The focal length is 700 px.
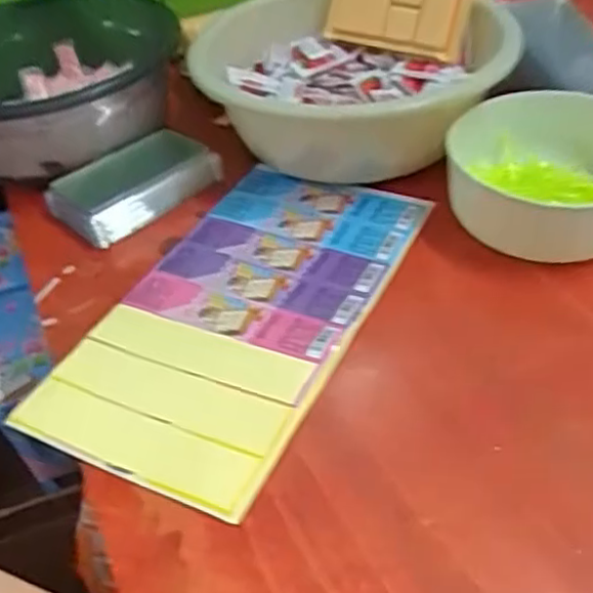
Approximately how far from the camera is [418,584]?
0.36 metres

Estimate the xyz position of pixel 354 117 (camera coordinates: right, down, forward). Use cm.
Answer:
(4.5, -13.6, 54.2)

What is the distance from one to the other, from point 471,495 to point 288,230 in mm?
275

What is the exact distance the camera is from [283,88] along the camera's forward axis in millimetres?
717

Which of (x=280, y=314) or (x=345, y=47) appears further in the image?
(x=345, y=47)

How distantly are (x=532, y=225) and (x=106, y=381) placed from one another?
32.3 cm

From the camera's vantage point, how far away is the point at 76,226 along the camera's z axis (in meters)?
0.60

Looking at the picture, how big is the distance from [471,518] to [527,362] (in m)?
0.12

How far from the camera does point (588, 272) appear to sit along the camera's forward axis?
0.53m

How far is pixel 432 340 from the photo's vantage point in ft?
1.57

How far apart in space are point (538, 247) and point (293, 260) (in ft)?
0.62

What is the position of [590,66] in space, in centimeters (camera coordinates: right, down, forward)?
(33.2, -26.0, 79.8)

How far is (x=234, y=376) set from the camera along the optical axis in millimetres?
471

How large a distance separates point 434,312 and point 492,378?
0.07 m

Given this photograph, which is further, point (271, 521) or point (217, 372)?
point (217, 372)

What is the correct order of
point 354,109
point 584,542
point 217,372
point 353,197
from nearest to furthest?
point 584,542, point 217,372, point 354,109, point 353,197

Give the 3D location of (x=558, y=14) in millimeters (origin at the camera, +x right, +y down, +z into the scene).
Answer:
(266, -286, 720)

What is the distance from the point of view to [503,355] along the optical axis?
454 millimetres

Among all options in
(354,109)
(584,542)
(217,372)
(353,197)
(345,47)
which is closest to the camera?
(584,542)

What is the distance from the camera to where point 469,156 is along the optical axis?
2.004 ft

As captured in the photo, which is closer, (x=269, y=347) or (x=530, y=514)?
(x=530, y=514)

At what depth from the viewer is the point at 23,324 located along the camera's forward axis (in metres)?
0.77

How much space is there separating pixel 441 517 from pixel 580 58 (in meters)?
0.61
